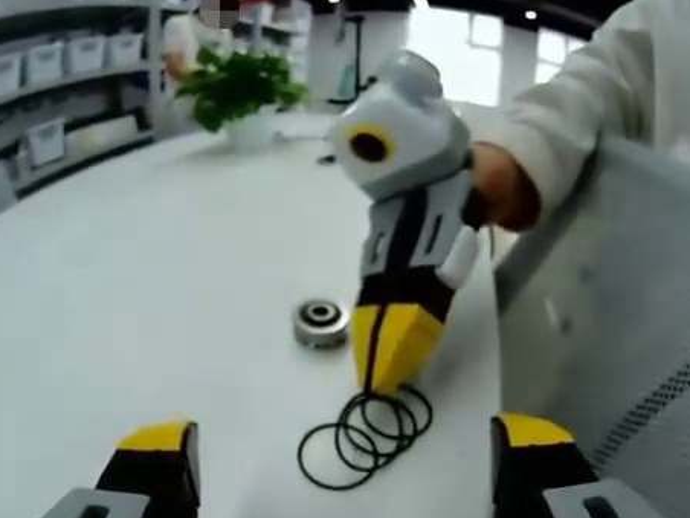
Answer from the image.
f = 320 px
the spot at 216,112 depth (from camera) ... 74 centimetres.
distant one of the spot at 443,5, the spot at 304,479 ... The spot at 443,5.
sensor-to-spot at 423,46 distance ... 402 centimetres.
